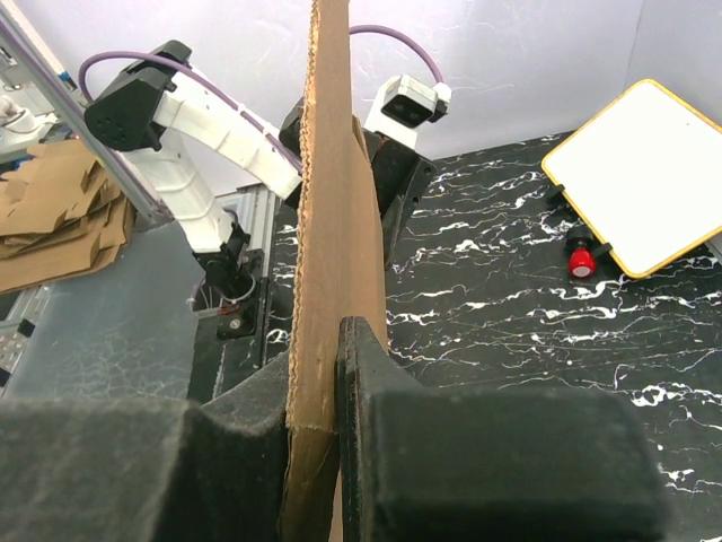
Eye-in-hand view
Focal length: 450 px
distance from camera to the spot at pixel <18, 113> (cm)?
129.8 cm
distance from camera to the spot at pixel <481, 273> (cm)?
72.5 cm
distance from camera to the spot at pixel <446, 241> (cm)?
78.6 cm
